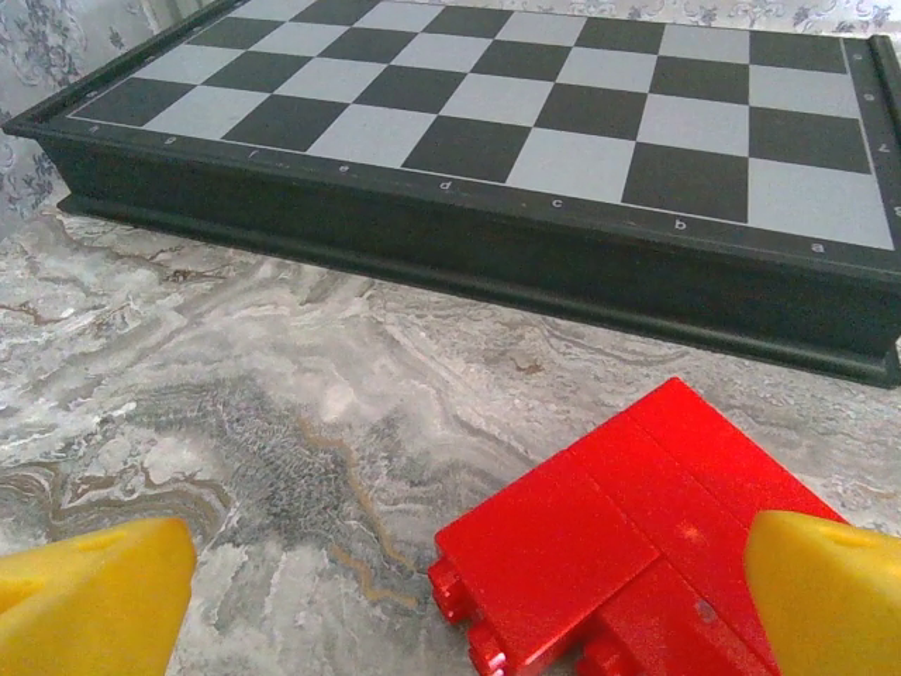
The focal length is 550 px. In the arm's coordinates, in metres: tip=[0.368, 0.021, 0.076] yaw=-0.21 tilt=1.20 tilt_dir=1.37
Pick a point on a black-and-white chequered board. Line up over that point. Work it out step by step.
Black-and-white chequered board: pixel (492, 128)
Going straight down, the gripper lands at: (468, 602)
Error right in the image ≈ 0.010 m
Error up in the image ≈ 0.172 m
Image right, in the arm's axes = (cos(yaw), sin(yaw)) = (cos(-0.21), sin(-0.21)) = (0.978, -0.208)
Image up, in the arm's axes = (-sin(yaw), cos(yaw)) = (0.208, 0.978)
Move = error right × image right + error up × image up = 0.010 × (0.978, -0.208) + 0.172 × (0.208, 0.978) = (0.046, 0.166) m
Goal = tip + move = (0.368, 0.021) + (0.046, 0.166) = (0.414, 0.187) m
Distance to move = √(0.046² + 0.166²) = 0.172 m
Lined up before the move (within 0.02 m)? 0.172 ≥ 0.02, so no
